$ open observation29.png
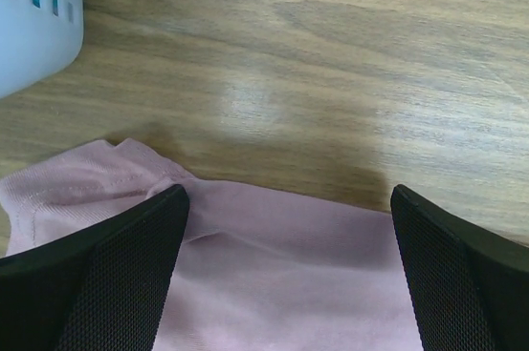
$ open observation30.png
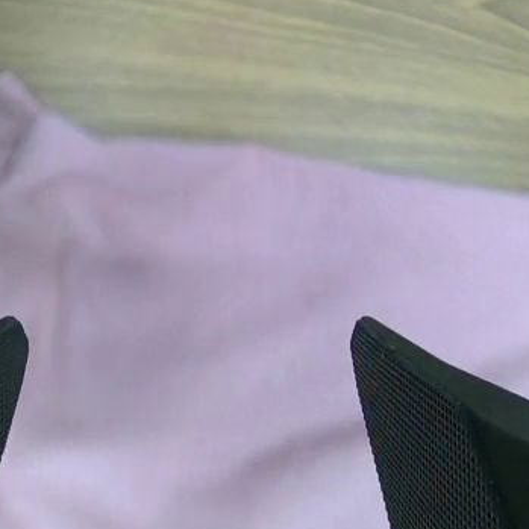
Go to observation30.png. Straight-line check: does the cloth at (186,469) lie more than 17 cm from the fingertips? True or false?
false
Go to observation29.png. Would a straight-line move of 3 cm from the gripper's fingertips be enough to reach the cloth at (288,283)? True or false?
false
